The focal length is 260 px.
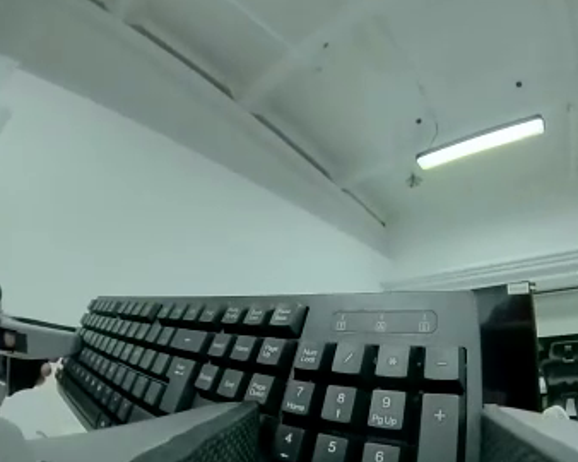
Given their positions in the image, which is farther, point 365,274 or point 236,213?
point 365,274

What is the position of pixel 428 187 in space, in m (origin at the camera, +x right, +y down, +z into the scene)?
(1.894, -0.677, 3.280)

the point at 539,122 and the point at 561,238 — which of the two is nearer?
the point at 539,122

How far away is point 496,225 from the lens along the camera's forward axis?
260.1 cm

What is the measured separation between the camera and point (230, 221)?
216.3cm

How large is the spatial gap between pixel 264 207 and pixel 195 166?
0.677 metres

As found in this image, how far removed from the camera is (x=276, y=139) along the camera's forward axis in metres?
2.944

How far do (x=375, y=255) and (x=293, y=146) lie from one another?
70.97 inches

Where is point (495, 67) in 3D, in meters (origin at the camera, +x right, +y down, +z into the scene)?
(1.699, -1.604, 1.724)

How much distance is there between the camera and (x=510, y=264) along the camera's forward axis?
2.142 meters

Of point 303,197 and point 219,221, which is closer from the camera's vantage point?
point 219,221

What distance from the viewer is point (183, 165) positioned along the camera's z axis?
2048 millimetres

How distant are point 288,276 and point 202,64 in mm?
2270

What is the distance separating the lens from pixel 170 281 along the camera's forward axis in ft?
5.641

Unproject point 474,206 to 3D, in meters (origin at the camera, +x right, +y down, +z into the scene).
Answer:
(2.464, -0.437, 2.942)

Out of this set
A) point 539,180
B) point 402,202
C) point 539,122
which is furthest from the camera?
point 402,202

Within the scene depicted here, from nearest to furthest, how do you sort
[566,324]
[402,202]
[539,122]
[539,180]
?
1. [539,122]
2. [566,324]
3. [539,180]
4. [402,202]

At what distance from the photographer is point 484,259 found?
258.5 centimetres

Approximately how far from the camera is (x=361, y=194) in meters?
3.785

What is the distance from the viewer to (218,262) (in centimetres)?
198.3

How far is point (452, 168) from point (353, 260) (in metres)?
1.759

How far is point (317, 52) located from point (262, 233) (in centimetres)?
162.0

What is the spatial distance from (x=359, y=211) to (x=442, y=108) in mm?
1885
